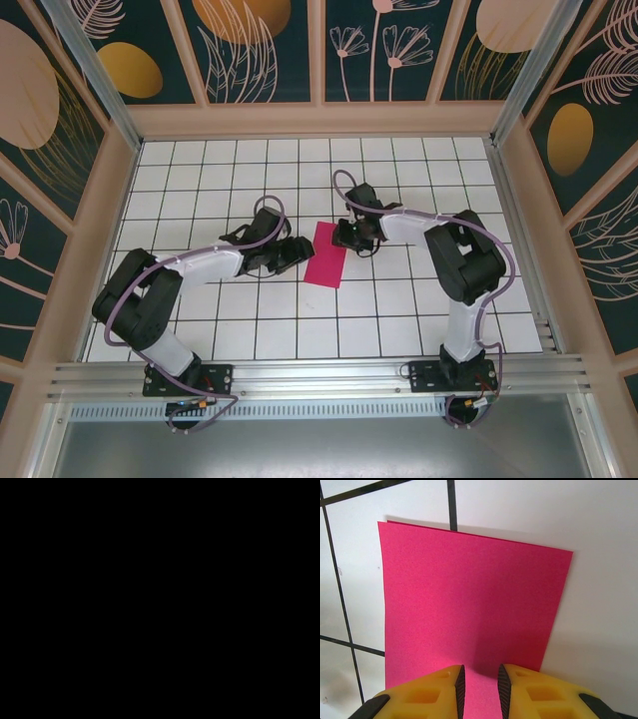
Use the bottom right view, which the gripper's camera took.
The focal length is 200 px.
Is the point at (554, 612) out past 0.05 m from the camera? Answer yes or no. Yes
